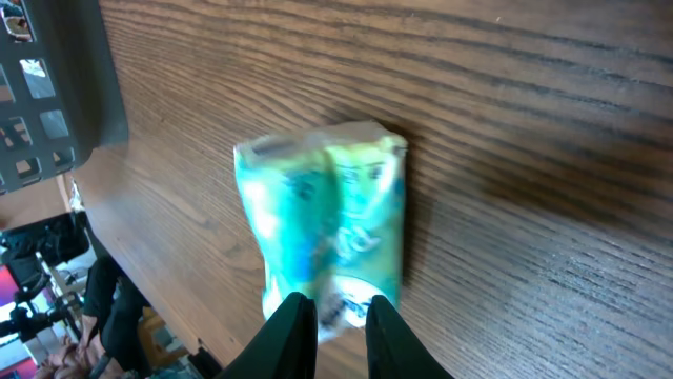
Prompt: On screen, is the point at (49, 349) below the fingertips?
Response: yes

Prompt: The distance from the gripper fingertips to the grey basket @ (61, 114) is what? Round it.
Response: about 27 cm

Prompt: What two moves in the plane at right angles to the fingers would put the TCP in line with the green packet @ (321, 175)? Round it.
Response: 0 cm to the left; 3 cm up

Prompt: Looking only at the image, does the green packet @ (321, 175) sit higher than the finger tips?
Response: yes

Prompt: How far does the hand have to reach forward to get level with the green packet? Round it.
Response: about 3 cm

